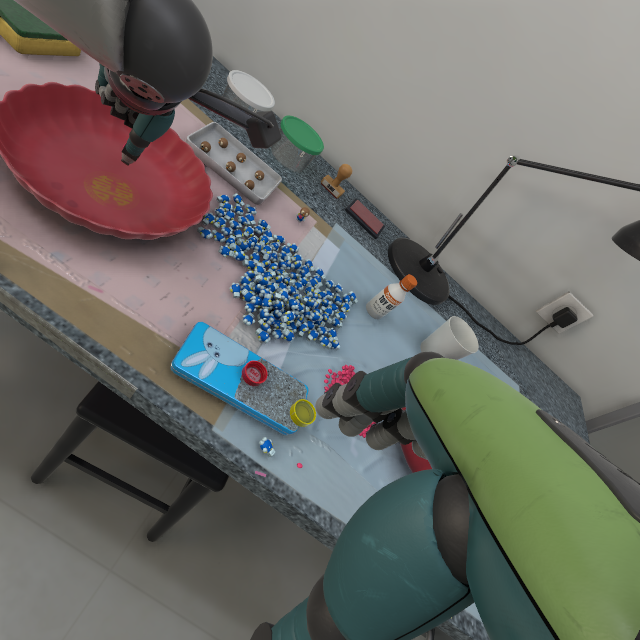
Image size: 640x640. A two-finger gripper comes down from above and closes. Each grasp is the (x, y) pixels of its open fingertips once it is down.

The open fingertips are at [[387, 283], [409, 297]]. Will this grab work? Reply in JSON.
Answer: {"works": true}

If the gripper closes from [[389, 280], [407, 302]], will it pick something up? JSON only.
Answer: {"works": true}

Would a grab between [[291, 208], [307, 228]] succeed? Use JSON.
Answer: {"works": true}

